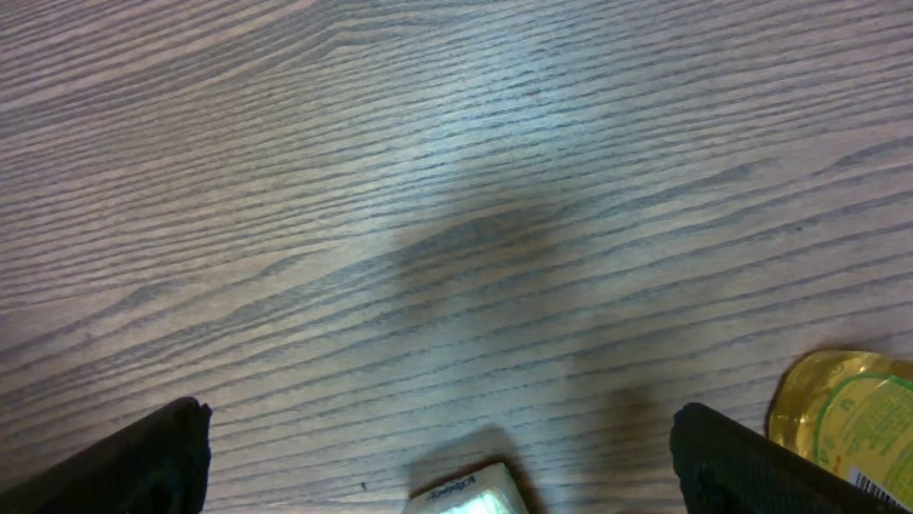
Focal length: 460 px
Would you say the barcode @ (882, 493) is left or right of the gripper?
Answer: The barcode @ (882, 493)? right.
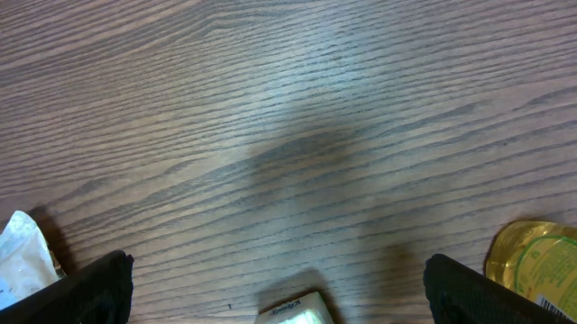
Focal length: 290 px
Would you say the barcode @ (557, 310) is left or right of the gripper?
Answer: The barcode @ (557, 310)? right.
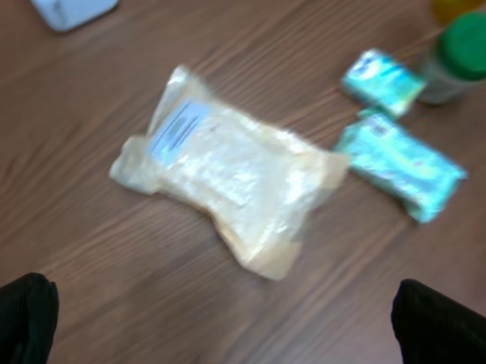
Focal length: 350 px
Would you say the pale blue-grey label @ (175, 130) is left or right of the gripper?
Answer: The pale blue-grey label @ (175, 130)? left.
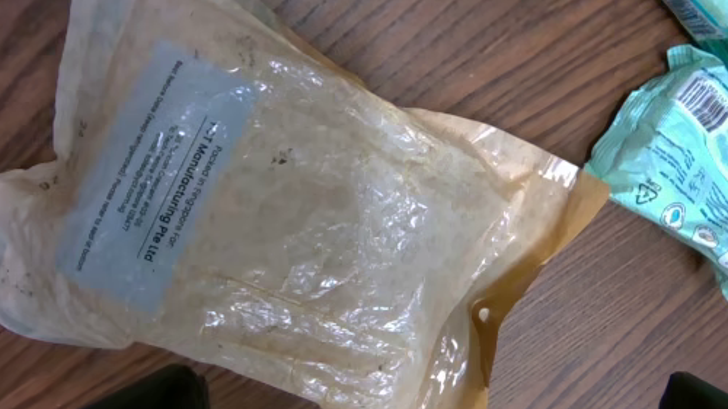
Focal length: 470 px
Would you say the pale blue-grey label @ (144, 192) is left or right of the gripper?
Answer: The pale blue-grey label @ (144, 192)? left.
